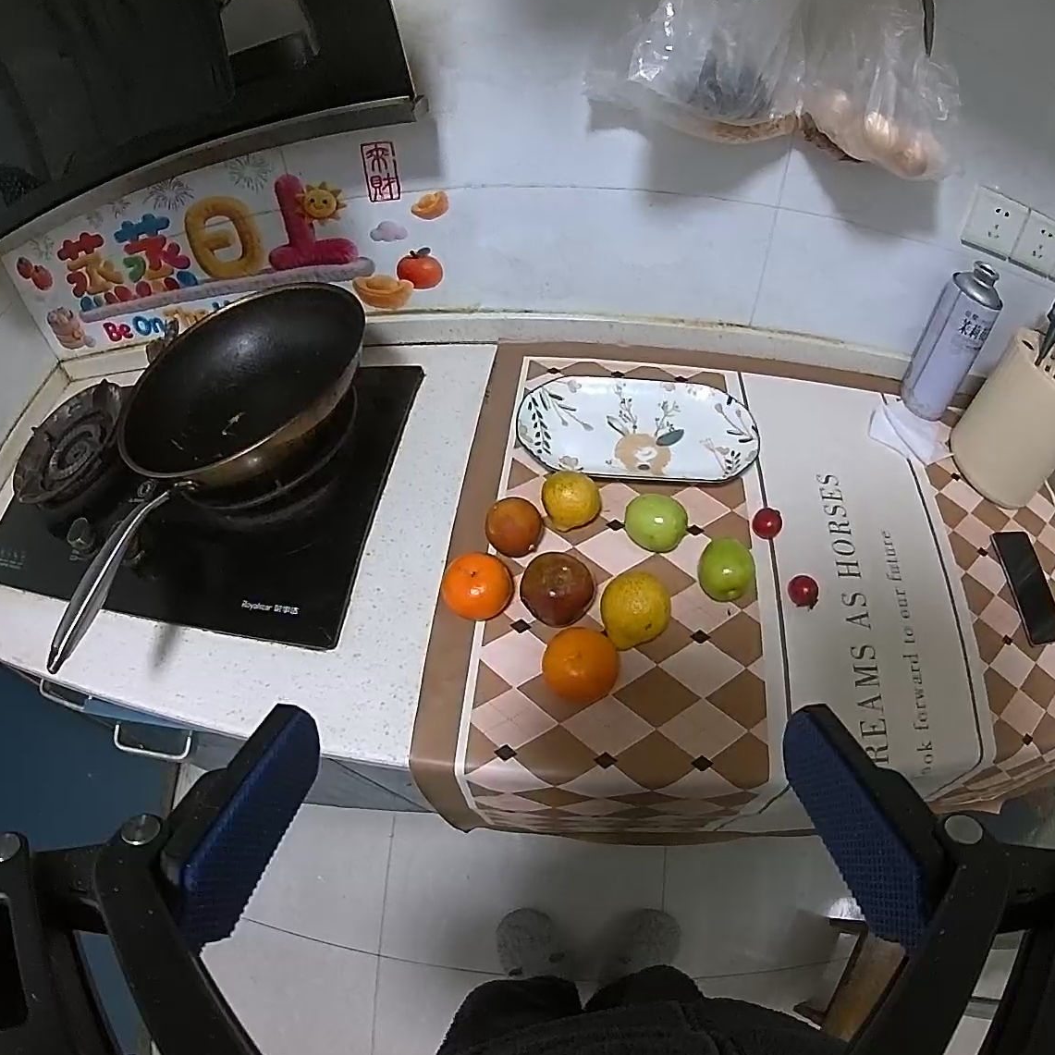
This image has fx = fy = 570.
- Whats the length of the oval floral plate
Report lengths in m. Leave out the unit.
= 0.28
